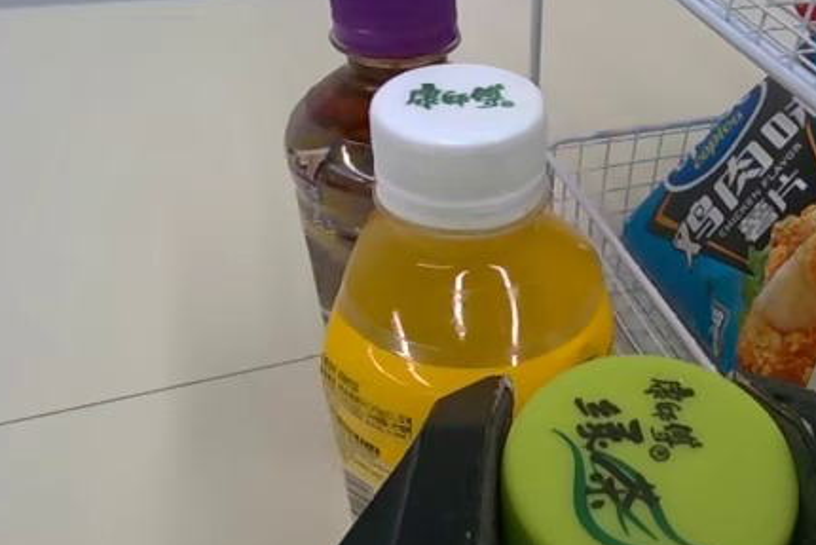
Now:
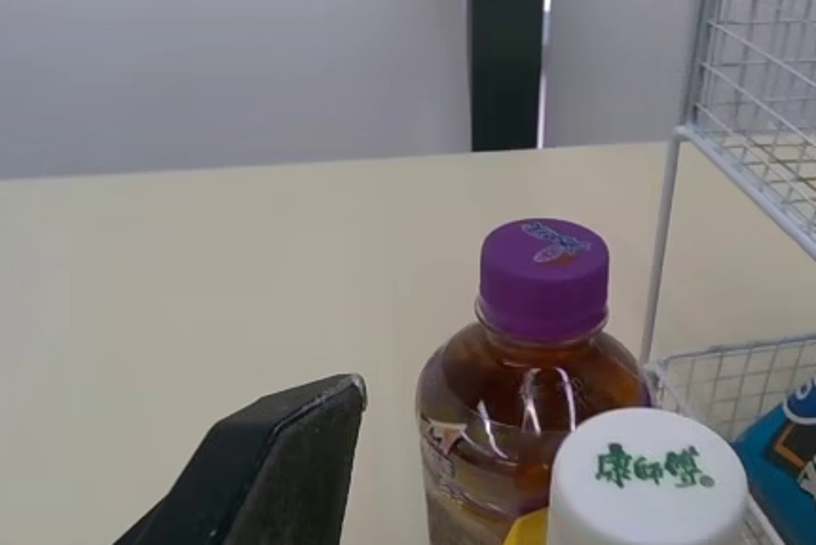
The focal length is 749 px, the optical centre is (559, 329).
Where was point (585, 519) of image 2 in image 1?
[395, 132]
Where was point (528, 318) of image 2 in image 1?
[376, 32]
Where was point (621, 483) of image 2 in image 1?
[429, 106]
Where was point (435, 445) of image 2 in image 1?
[302, 174]
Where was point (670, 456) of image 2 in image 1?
[478, 90]
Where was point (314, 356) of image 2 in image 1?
[210, 171]
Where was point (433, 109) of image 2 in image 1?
out of view
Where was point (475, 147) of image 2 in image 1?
out of view
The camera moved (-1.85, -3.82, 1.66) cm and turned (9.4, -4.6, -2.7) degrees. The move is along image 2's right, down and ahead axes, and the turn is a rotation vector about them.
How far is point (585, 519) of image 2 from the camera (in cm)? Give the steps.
Match in image 1: (395, 132)
Lens distortion: small
With the camera's turn undone = (395, 132) rotated by (-9.4, 4.6, 2.7) degrees = (467, 255)
Parallax in y = 255 − 519 = -264 px
Pixels from centre = 255 − 329 = -74 px
Depth = (focal length × move down − pixels from centre × move ahead) / parallax = (749 × (-3.82) − (-74) × 1.66) / (-264) = (-2861.18 − (-122.84)) / (-264) = -2738.34 / (-264) = 10.4 cm
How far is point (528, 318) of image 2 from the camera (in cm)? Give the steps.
Match in image 1: (376, 32)
Lens distortion: small
With the camera's turn undone = (376, 32) rotated by (-9.4, 4.6, 2.7) degrees = (456, 164)
Parallax in y = 164 − 318 = -154 px
Pixels from centre = 164 − 329 = -165 px
Depth = (focal length × move down − pixels from centre × move ahead) / parallax = (749 × (-3.82) − (-165) × 1.66) / (-154) = (-2861.18 − (-273.9)) / (-154) = -2587.28 / (-154) = 16.8 cm
